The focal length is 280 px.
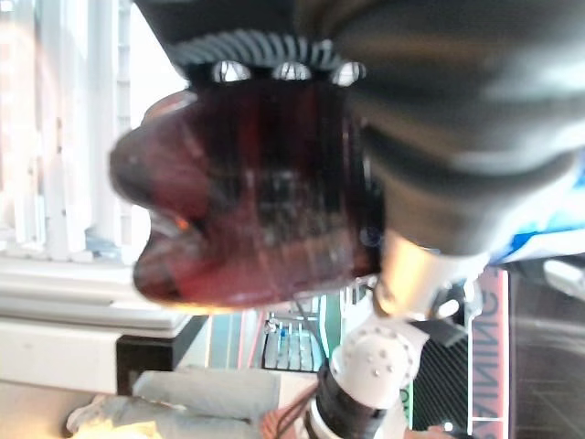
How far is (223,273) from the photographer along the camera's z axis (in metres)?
0.083

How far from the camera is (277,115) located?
0.261ft

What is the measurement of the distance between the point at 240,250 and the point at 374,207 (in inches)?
1.63

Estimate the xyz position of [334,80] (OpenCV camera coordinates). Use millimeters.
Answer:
(10, -43, 80)

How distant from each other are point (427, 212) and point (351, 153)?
0.029 meters

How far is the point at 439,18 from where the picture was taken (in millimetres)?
43

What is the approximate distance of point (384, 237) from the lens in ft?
0.278

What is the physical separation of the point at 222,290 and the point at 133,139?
0.159 ft

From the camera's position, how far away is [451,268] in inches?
3.10

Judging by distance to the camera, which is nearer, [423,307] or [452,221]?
[452,221]

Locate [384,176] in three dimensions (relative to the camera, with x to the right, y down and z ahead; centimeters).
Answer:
(2.0, -1.4, 6.6)

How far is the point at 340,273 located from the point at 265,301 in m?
0.024

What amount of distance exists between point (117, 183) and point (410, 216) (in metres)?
0.079

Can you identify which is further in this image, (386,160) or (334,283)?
(334,283)

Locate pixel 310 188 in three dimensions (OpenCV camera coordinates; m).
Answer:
(0.003, -0.013, 0.082)

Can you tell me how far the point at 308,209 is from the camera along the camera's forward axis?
8.2 centimetres

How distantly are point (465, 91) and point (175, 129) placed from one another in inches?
2.70

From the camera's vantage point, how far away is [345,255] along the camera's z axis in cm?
8.6

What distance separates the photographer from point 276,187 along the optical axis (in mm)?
81

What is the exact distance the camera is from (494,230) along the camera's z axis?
0.210ft
